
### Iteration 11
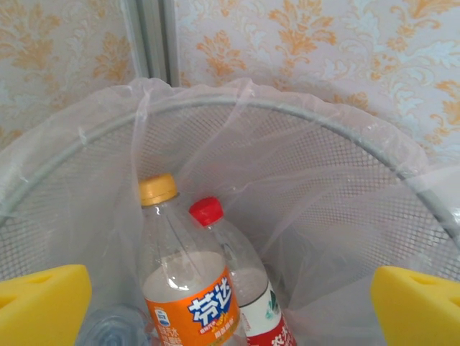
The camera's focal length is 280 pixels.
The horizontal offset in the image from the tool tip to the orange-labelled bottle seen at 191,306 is 0.028 m to the left.

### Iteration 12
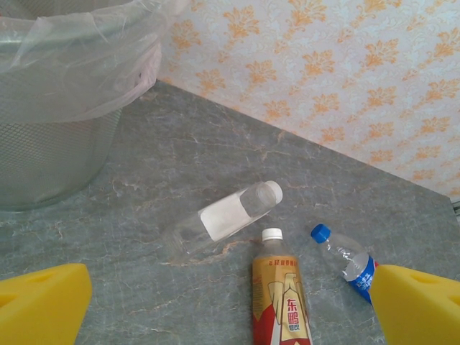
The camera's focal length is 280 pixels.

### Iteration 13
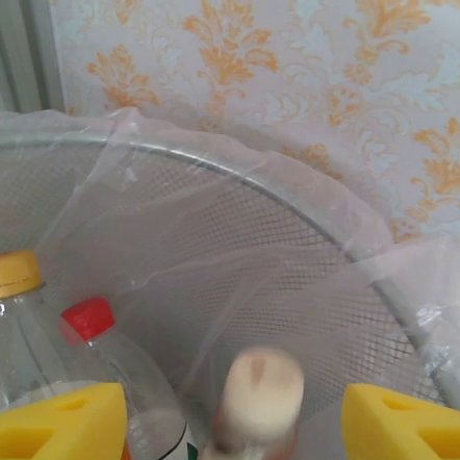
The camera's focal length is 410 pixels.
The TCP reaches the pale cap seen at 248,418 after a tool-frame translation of 0.005 m to the right, 0.033 m down and 0.025 m forward.

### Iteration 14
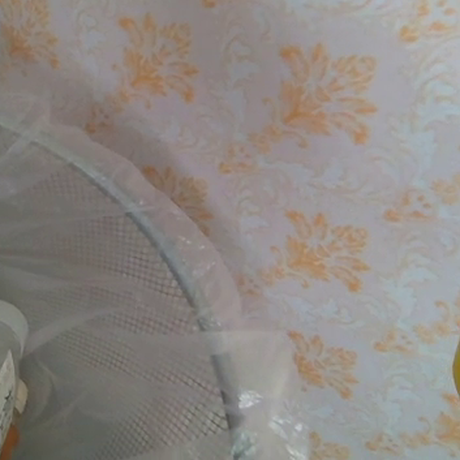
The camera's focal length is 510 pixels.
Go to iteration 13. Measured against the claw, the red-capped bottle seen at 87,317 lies left.

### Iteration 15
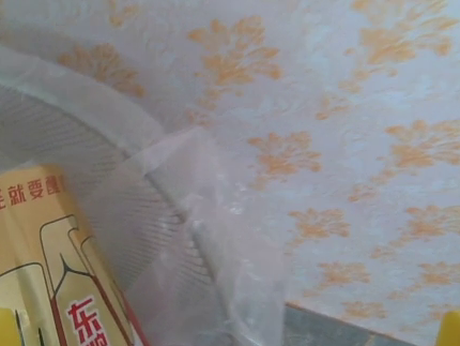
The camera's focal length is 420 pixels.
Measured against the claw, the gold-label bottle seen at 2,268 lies left.
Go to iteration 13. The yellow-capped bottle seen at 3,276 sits 0.143 m from the gripper's fingertips.
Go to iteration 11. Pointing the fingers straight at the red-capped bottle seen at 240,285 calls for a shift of 0.011 m to the right and 0.146 m down.
